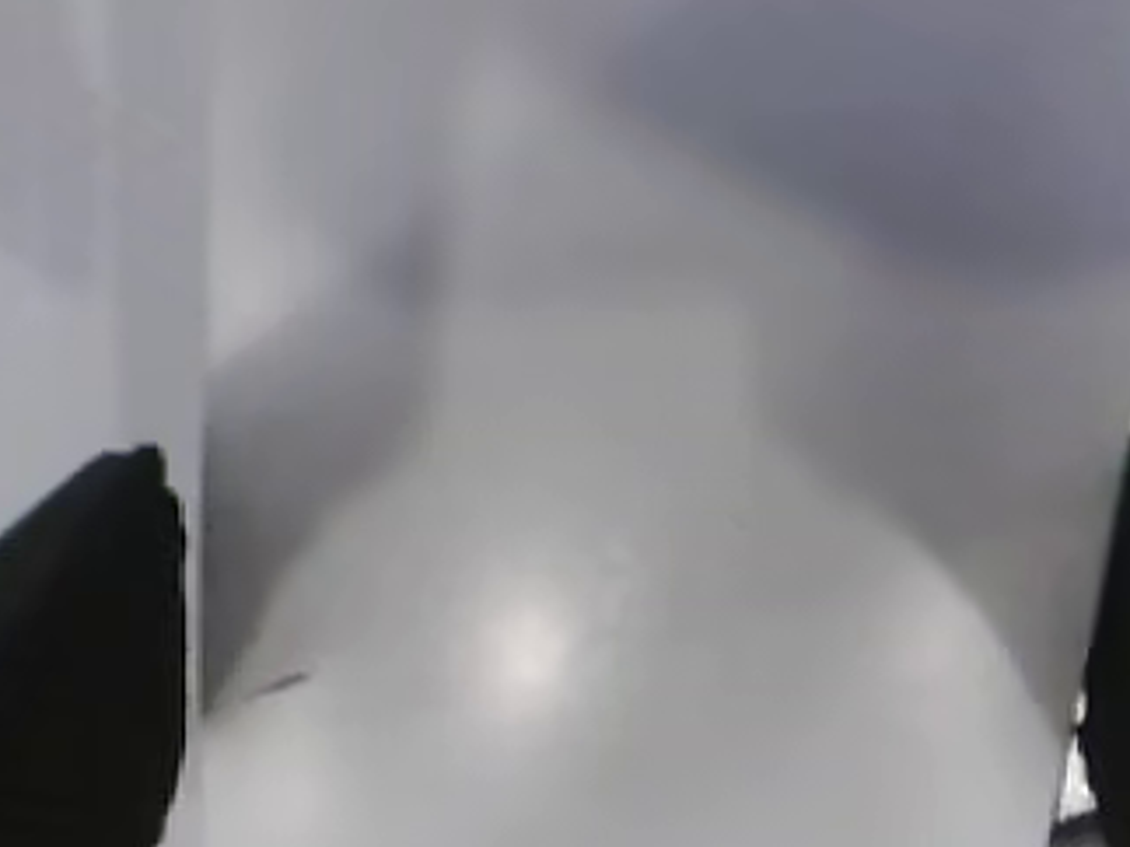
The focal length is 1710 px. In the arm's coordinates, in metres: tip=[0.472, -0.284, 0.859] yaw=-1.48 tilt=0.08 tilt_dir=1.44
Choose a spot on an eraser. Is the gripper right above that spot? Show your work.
Eraser: pixel (687, 295)
Spot straight below the gripper: (625, 551)
Offset right in the image ≈ 0.004 m
Offset up in the image ≈ 0.025 m
Image right, in the arm's axes = (cos(yaw), sin(yaw)) = (cos(-1.48), sin(-1.48)) = (0.091, -0.996)
Image up, in the arm's axes = (-sin(yaw), cos(yaw)) = (0.996, 0.091)
Move = offset right * image right + offset up * image up = 0.004 * (0.091, -0.996) + 0.025 * (0.996, 0.091) = (0.025, -0.002) m
New position = tip + move = (0.472, -0.284) + (0.025, -0.002) = (0.497, -0.286) m
Distance to move = sqrt(0.025^2 + (-0.002)^2) = 0.025 m
Lined up (within 0.02 m)? 0.025 >= 0.02, so no
